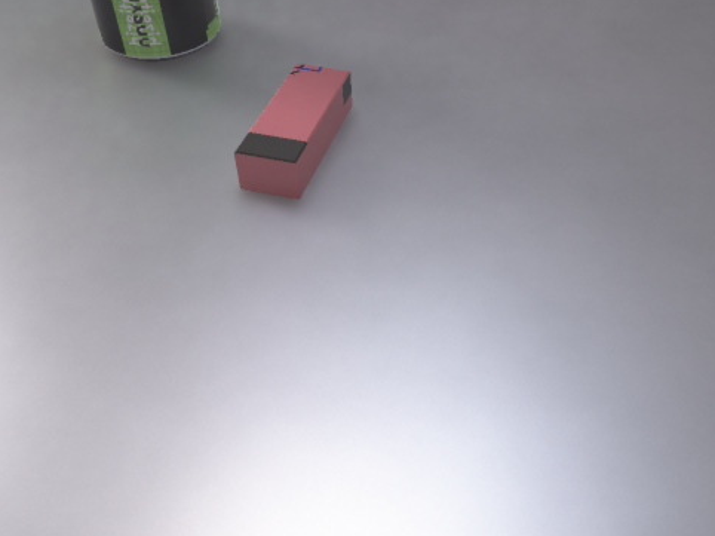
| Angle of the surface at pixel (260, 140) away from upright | 90° |
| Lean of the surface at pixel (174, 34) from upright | 0° |
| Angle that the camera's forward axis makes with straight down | 45° |
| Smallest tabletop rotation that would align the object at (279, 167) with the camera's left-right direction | 72° |
